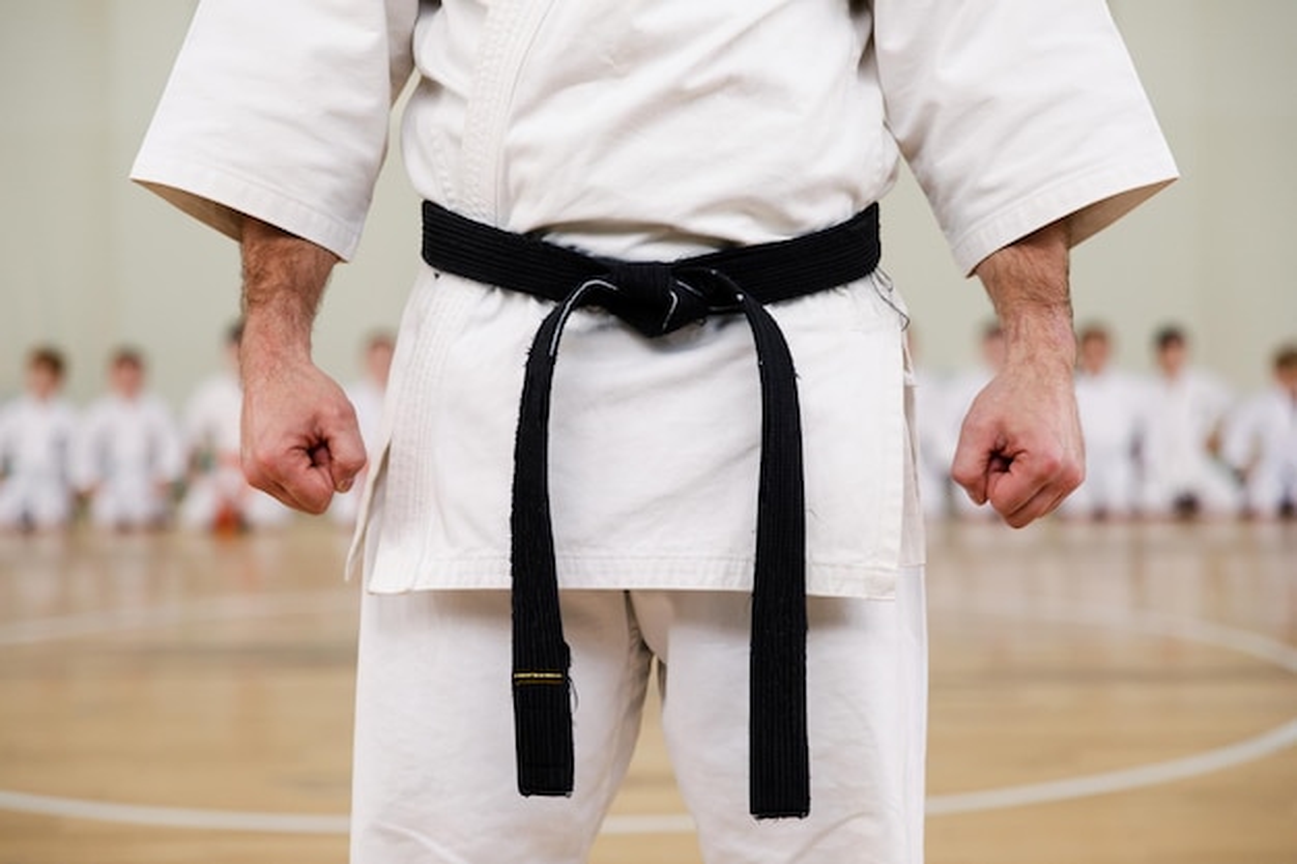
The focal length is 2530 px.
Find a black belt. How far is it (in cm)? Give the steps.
Position in the image: (775, 483)
Edge pixels: (647, 264), (755, 815)
Apparent span = √((755 - 647)² + (815 - 264)²) = 561 px
Actual span ≈ 37.9 cm
Distance = focal length × actual span / apparent span = 2530 × 37.9 / 561 = 170.9 cm
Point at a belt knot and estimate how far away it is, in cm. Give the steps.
Position in the image: (655, 297)
Edge pixels: (587, 282), (717, 307)
Apparent span = √((717 - 587)² + (307 - 282)²) = 132 px
Actual span ≈ 9.0 cm
Distance = focal length × actual span / apparent span = 2530 × 9.0 / 132 = 172.5 cm
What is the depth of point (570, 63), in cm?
172.2
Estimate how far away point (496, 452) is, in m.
1.728
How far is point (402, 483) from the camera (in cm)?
174.4
